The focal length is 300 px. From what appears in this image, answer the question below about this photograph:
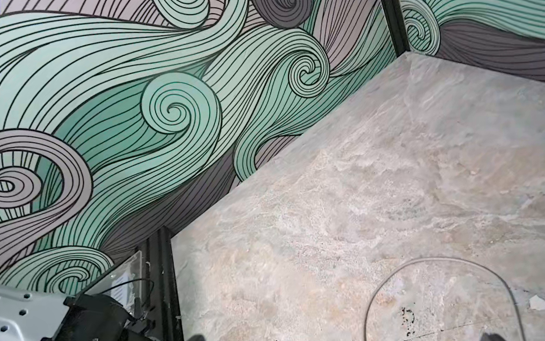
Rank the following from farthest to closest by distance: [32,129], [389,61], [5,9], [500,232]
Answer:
[389,61] → [32,129] → [5,9] → [500,232]

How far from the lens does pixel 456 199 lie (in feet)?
1.260

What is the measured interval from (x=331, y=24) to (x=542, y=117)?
1.585 feet

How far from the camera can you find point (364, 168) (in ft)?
1.746

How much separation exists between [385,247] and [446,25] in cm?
49.4

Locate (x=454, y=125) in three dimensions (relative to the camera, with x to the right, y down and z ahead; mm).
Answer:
(320, -75, 472)

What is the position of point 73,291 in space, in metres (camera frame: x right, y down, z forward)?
(-0.430, 0.255, 0.785)

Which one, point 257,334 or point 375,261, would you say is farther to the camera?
point 257,334

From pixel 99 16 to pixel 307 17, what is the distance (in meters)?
0.381

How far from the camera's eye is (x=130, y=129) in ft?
2.227

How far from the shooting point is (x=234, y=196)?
0.704m

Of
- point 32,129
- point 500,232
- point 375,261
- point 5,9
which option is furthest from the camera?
point 32,129

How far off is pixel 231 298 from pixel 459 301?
34.7cm

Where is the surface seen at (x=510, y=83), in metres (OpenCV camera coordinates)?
(0.425, -0.148, 0.461)

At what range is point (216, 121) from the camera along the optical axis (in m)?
0.719

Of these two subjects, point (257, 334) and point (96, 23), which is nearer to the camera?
point (257, 334)

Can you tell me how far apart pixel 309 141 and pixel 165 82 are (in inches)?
12.17

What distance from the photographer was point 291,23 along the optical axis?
67.8 centimetres

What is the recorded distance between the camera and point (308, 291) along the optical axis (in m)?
0.430

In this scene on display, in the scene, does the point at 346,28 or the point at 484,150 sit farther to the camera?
the point at 346,28

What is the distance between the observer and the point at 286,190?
617 millimetres

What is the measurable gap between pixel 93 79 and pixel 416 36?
69.4 cm

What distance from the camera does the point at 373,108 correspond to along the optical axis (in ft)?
2.099
